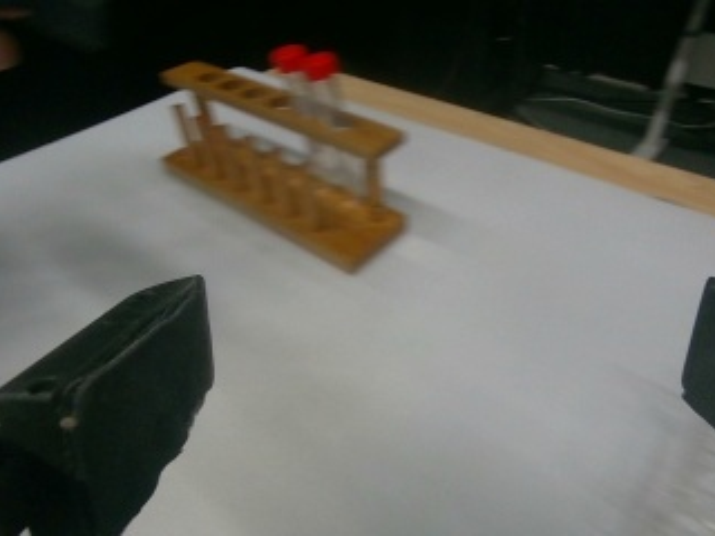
(1) how far is it the surface at (602, 139) to the wooden rack located at (282, 190)
Solution: about 1.644 m
(2) Please report the distance between the lens and the wooden rack located at (282, 190).
Solution: about 0.368 m
(3) For this image, determine the depth of the surface at (488, 499).
Solution: about 0.230 m
(4) Is the surface at (711, 43) less than 0.5 m from the camera?
Solution: no
(5) Is the surface at (671, 159) set back farther from the camera than the surface at (441, 311)?
Solution: yes
(6) Please determine whether the surface at (602, 139) is closer to the camera than the surface at (226, 467).
Solution: no
(7) What distance is the surface at (182, 94) from the camera at?
Solution: about 0.618 m
(8) What is the true 3D distance from the surface at (711, 43) to the surface at (226, 467)?
Solution: about 1.729 m
